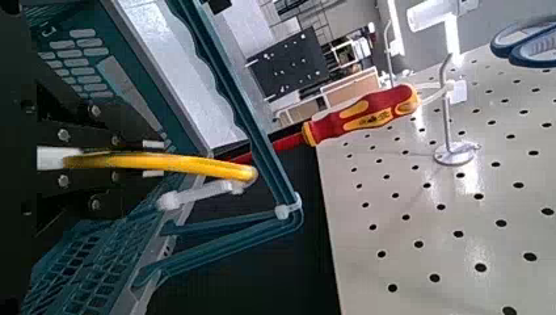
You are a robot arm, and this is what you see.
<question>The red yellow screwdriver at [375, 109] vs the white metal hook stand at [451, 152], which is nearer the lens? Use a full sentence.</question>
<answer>Of the red yellow screwdriver at [375, 109] and the white metal hook stand at [451, 152], the shallower in depth is the red yellow screwdriver.</answer>
